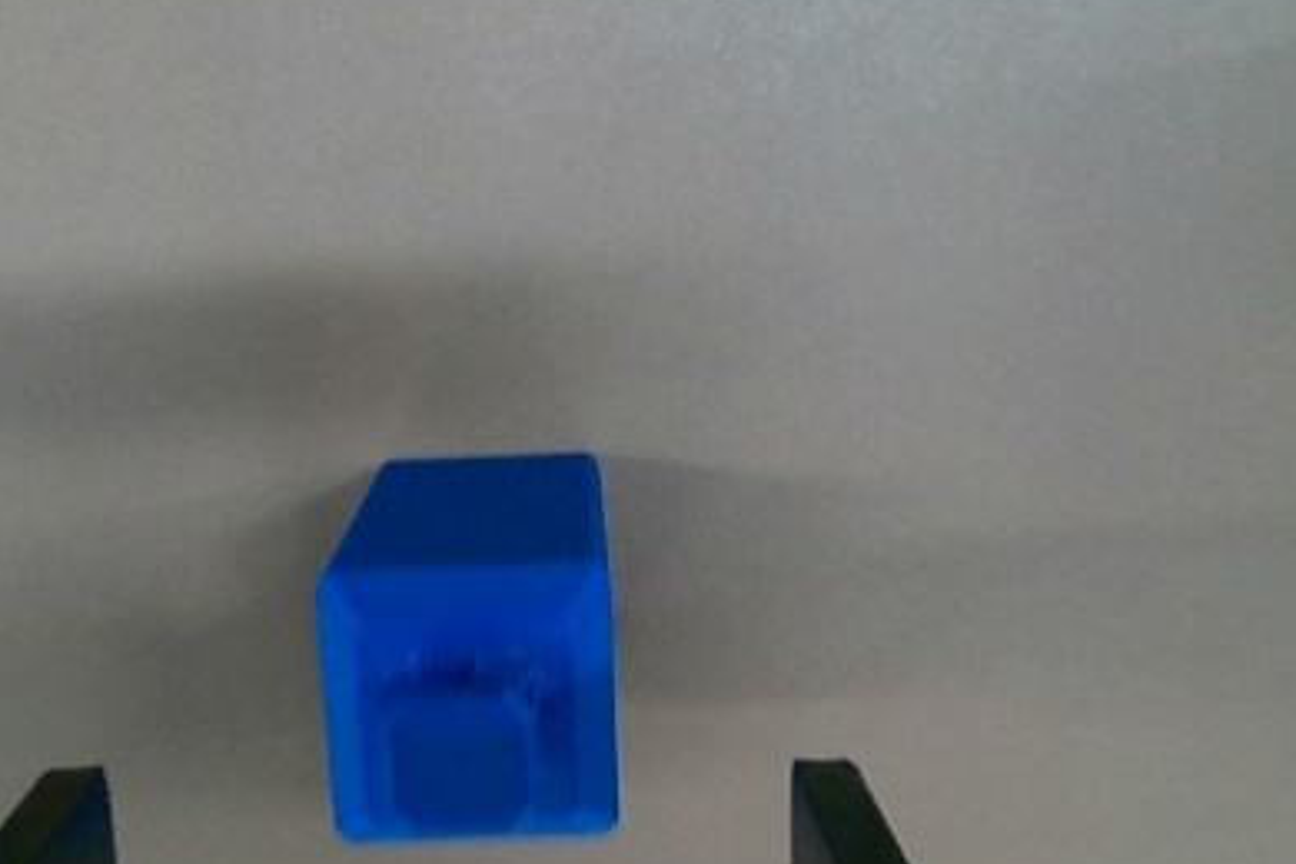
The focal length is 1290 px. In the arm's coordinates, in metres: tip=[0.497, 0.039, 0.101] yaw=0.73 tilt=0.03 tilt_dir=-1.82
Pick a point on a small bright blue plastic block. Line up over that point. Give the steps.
Small bright blue plastic block: pixel (466, 609)
Spot straight below the gripper: (487, 644)
Error right in the picture ≈ -0.004 m
Error up in the picture ≈ 0.005 m
Picture right, in the arm's axes = (cos(yaw), sin(yaw)) = (cos(0.73), sin(0.73)) = (0.745, 0.667)
Picture up, in the arm's axes = (-sin(yaw), cos(yaw)) = (-0.667, 0.745)
Move = error right × picture right + error up × picture up = -0.004 × (0.745, 0.667) + 0.005 × (-0.667, 0.745) = (-0.006, 0.001) m
New position = tip + move = (0.497, 0.039) + (-0.006, 0.001) = (0.491, 0.040) m
Length of the move = √((-0.006)² + 0.001²) = 0.006 m
Already lined up (within 0.02 m)? 0.006 < 0.02, so yes
